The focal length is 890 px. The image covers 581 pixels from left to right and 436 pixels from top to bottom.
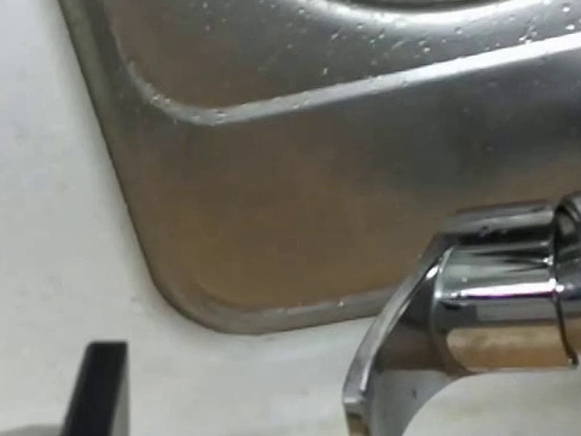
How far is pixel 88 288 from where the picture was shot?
1.017 ft

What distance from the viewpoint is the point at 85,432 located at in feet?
0.399

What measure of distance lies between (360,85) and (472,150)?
46mm

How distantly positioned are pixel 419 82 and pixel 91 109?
0.348 ft

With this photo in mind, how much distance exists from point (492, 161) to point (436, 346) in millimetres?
82

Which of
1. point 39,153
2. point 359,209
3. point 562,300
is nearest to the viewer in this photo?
point 562,300

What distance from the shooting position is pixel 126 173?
29.8 cm

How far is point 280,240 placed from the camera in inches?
12.58

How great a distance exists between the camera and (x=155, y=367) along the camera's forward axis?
0.332 meters

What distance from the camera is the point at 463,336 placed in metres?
0.254

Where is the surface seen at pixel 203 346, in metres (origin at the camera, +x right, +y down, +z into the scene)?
(-0.033, 0.049, 0.332)

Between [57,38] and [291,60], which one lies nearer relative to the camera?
[57,38]

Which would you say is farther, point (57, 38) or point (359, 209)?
point (359, 209)

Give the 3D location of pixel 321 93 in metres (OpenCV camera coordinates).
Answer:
(0.010, -0.040, 0.295)

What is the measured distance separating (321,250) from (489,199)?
6.1 cm

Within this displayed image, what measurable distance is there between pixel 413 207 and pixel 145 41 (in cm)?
10.9

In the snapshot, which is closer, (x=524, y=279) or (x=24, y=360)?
(x=524, y=279)

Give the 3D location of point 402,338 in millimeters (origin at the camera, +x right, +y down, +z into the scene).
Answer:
(31, 34, 251)

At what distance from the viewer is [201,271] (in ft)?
1.054

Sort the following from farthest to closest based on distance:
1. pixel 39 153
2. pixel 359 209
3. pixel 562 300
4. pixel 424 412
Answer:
pixel 424 412, pixel 359 209, pixel 39 153, pixel 562 300

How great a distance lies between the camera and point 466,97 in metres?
0.299

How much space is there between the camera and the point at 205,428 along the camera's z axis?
0.349 metres

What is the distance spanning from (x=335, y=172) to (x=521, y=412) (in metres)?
0.119
